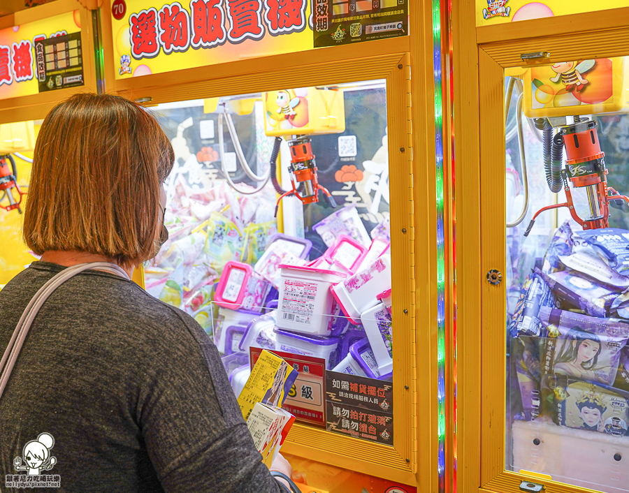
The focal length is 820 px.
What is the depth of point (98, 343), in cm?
107.9
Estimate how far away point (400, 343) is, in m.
1.683
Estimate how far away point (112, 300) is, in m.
1.099
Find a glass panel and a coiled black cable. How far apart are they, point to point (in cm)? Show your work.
Glass panel: pixel (293, 248), depth ≈ 198.5 cm
Coiled black cable: pixel (551, 154), depth ≈ 161.0 cm
Difference in the image plane ≈ 54.8 cm
Depth difference = 198.5 - 161.0 = 37.5 cm
Total distance = sqrt(difference in the image plane^2 + depth difference^2) = sqrt(54.8^2 + 37.5^2) = 66.4 cm
